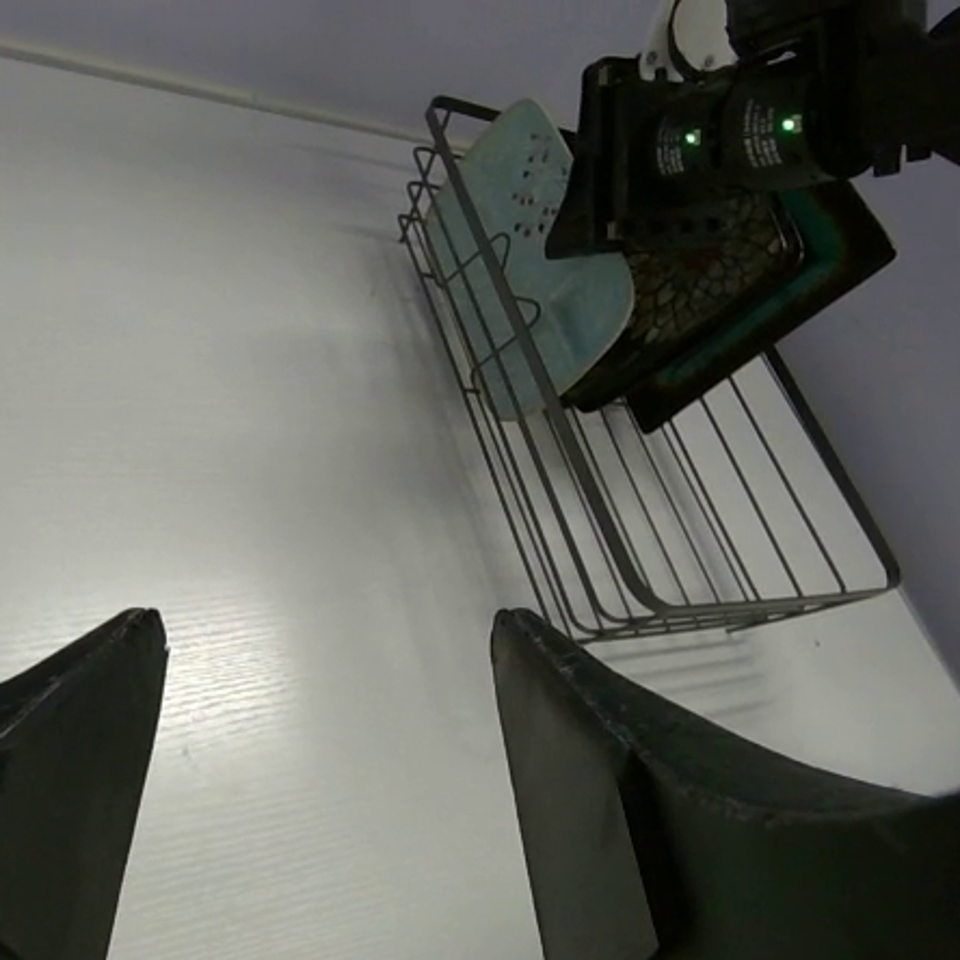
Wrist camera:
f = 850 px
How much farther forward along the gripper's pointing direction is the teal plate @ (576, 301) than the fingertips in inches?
14.4
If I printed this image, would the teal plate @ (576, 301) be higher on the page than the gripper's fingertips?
yes
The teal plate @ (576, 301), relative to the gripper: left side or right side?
right
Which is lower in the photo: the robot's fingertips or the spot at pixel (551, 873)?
the spot at pixel (551, 873)
